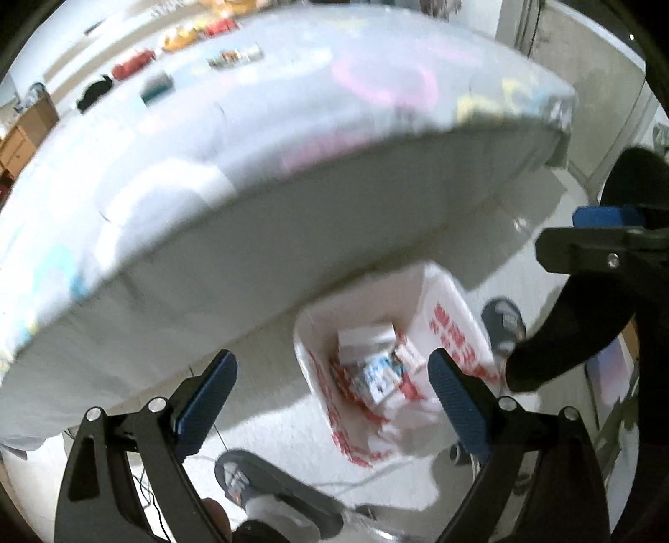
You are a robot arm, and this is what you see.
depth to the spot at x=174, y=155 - 0.127 m
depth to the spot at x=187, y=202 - 0.122 m
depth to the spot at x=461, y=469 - 0.384 m
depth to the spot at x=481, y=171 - 0.285 m
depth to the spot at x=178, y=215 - 0.121 m
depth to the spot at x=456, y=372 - 0.088 m
